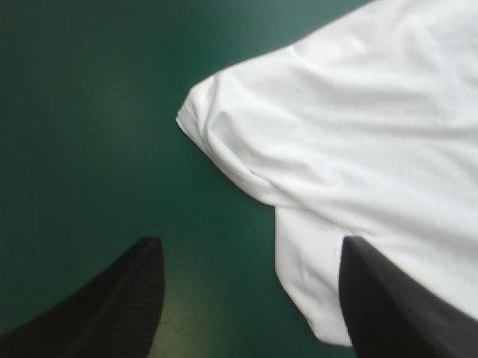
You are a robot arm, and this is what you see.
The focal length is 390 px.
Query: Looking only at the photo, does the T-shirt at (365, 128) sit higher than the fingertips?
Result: Yes.
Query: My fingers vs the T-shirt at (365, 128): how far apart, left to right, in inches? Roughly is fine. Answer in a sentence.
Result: The left/right displacement of the T-shirt at (365, 128) relative to the tool tip is 4 inches to the right.
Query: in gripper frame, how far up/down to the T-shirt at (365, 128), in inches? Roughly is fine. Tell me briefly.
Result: It's 1 inch down.
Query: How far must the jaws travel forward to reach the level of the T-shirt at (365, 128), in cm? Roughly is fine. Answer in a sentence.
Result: Along the gripper's pointing direction, the T-shirt at (365, 128) lies ahead of the fingertips by 23 centimeters.
